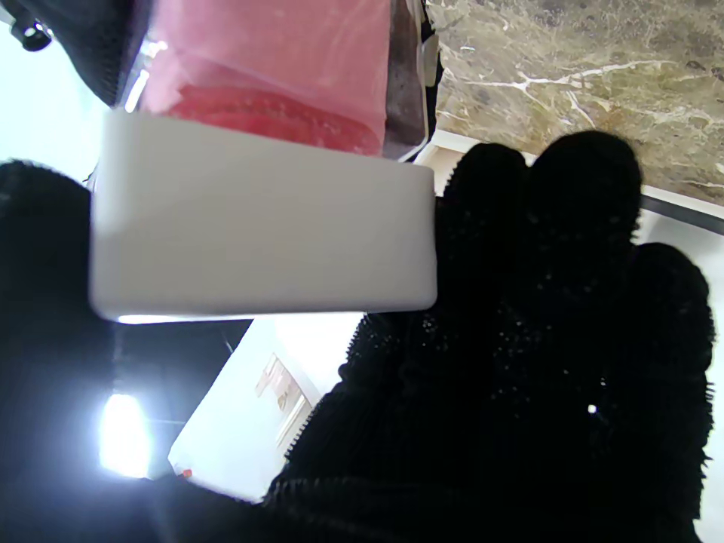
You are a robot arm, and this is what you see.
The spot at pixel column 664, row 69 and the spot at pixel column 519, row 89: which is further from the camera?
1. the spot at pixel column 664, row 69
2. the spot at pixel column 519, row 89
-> 2. the spot at pixel column 519, row 89
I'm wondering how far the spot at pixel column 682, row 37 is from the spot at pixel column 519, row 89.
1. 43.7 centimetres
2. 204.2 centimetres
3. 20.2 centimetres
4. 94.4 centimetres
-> 3. 20.2 centimetres
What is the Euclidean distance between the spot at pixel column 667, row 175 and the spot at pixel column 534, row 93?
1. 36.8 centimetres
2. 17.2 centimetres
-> 2. 17.2 centimetres
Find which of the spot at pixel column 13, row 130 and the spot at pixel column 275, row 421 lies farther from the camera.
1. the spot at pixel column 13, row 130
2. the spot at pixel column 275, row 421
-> 1. the spot at pixel column 13, row 130
